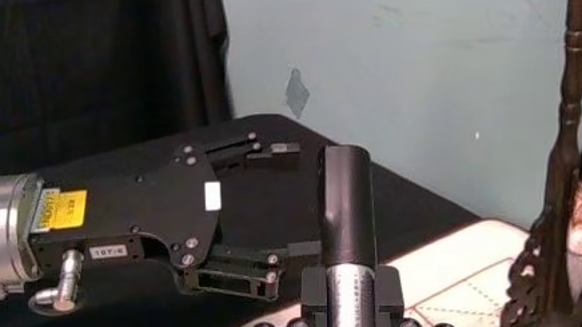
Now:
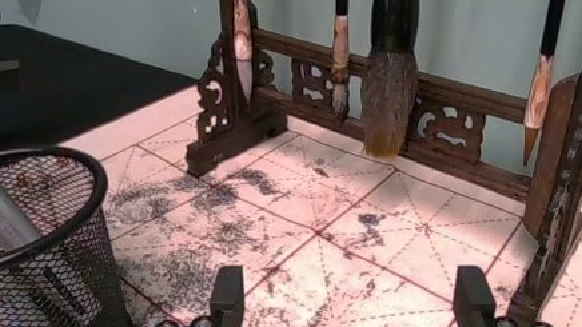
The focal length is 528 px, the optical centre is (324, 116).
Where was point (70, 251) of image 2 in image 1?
out of view
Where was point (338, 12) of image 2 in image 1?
out of view
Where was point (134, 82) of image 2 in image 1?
[400, 206]
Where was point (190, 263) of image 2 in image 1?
out of view
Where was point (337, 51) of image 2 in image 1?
out of view
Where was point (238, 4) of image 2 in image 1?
out of view
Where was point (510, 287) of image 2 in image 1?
out of view
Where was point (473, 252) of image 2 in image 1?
out of view
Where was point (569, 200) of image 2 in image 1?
out of view
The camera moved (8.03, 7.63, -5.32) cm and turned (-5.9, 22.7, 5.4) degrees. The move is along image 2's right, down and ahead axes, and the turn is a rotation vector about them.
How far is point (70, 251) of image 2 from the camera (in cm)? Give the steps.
Same point in image 1: out of view, so can't triangulate
Depth ≈ 20.7 cm
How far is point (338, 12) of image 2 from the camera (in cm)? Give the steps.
Same point in image 1: out of view, so can't triangulate
Depth ≈ 31.4 cm
